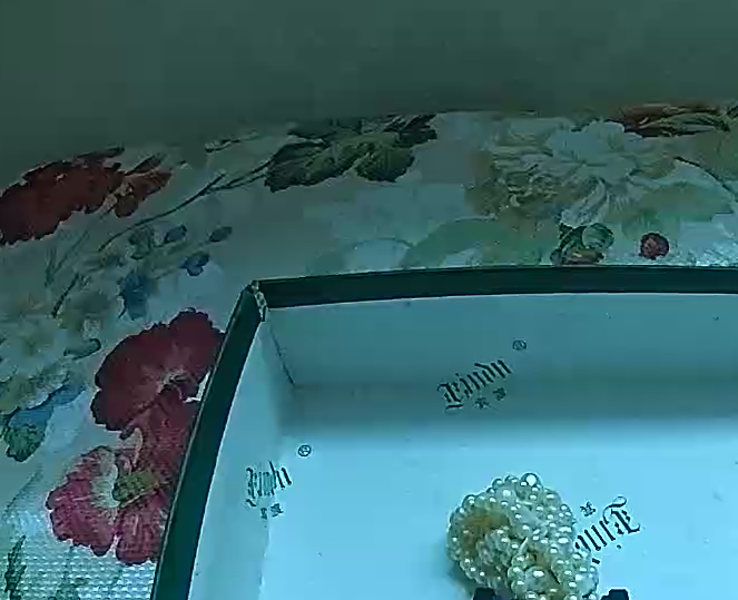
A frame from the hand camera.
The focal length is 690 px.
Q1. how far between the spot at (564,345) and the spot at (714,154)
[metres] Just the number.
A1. 0.131

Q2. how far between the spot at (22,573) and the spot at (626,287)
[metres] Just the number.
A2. 0.164

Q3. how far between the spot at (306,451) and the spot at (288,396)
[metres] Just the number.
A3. 0.015

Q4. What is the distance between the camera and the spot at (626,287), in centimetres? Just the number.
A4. 14.0

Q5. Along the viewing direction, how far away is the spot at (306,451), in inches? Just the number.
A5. 6.3

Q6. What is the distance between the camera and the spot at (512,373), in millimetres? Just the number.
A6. 156

